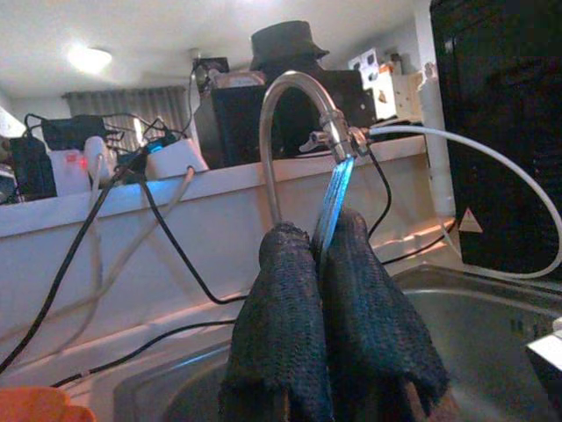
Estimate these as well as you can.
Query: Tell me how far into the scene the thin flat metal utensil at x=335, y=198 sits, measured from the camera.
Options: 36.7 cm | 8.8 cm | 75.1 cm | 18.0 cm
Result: 8.8 cm
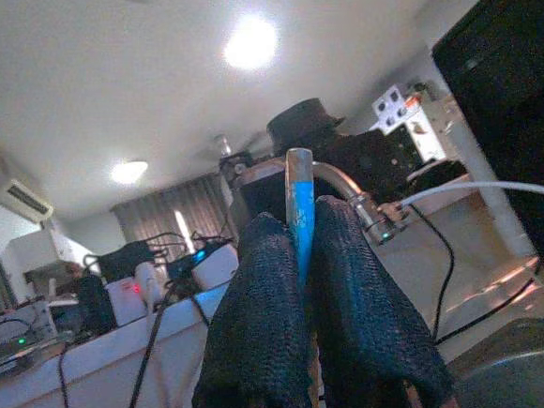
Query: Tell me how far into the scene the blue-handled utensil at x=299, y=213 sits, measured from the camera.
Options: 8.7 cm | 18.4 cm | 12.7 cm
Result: 8.7 cm
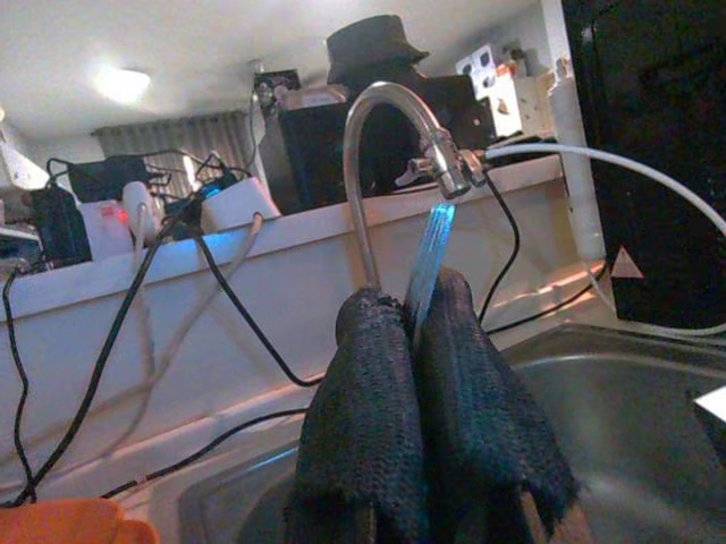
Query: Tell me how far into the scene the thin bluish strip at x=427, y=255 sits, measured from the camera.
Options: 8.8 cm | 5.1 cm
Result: 8.8 cm
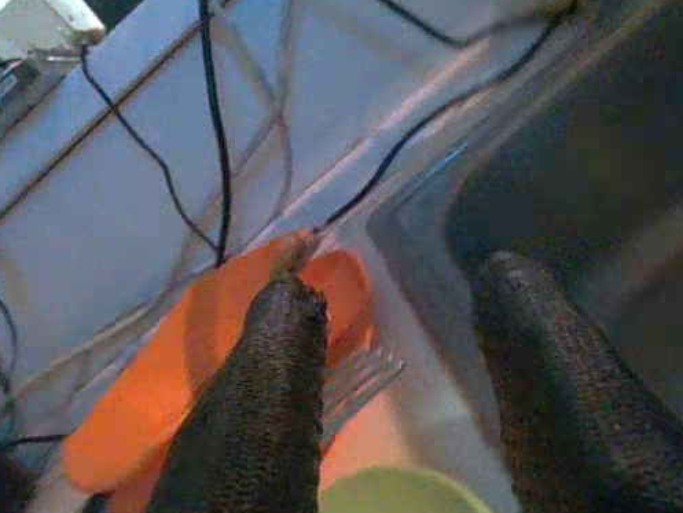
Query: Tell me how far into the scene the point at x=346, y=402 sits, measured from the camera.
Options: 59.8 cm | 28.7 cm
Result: 28.7 cm
